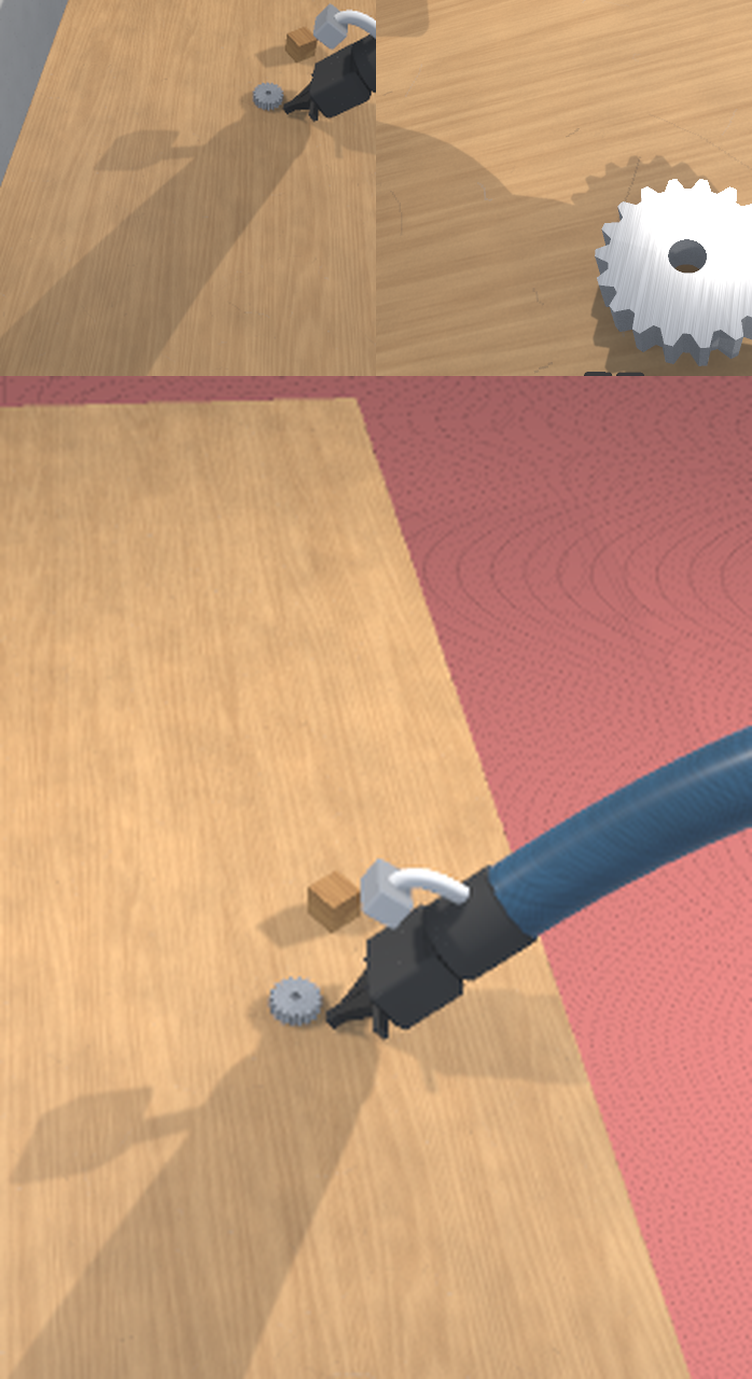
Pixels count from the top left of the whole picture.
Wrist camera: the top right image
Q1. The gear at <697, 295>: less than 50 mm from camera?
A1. No

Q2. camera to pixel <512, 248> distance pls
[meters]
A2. Roughly 0.140 m.

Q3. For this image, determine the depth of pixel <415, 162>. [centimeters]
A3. 16.2 cm or so.

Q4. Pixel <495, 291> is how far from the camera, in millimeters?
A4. Its depth is about 134 mm.

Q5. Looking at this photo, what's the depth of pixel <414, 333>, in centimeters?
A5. It's about 13.2 cm away.

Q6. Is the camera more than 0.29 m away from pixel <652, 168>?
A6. No

